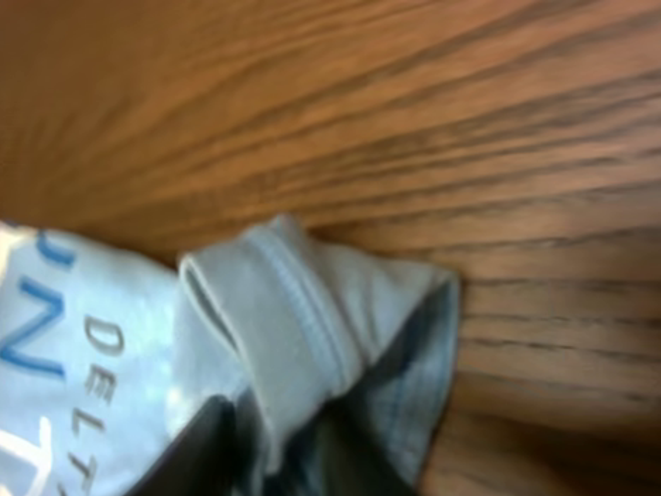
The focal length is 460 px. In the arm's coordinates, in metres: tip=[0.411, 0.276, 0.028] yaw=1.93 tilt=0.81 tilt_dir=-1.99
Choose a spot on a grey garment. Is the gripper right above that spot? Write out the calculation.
Grey garment: at (331, 318)
Going straight down, the gripper lands at: (271, 420)
Offset right in the picture ≈ 0.015 m
Offset up in the picture ≈ 0.021 m
Picture right, in the arm's axes = (cos(yaw), sin(yaw)) = (cos(1.93), sin(1.93)) = (-0.352, 0.936)
Picture up, in the arm's axes = (-sin(yaw), cos(yaw)) = (-0.936, -0.352)
Move = offset right × picture right + offset up × picture up = 0.015 × (-0.352, 0.936) + 0.021 × (-0.936, -0.352) = (-0.025, 0.007) m
Target = tip + move = (0.411, 0.276) + (-0.025, 0.007) = (0.386, 0.283) m
Distance to move = √((-0.025)² + 0.007²) = 0.026 m
Lined up (within 0.02 m)? 0.026 ≥ 0.02, so no
